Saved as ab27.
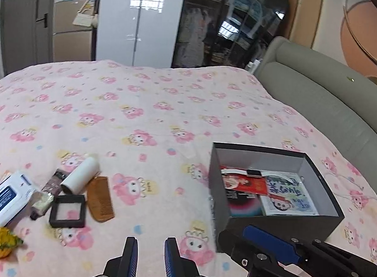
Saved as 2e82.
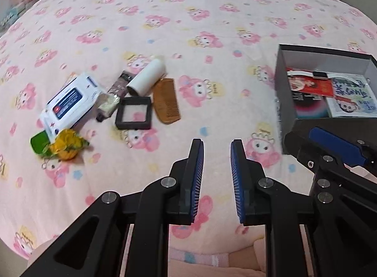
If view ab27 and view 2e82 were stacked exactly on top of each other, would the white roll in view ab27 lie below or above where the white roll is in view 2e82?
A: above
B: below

B

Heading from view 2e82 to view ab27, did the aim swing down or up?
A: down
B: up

B

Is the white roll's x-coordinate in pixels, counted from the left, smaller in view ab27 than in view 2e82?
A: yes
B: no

A

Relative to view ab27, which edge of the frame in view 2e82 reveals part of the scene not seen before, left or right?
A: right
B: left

B

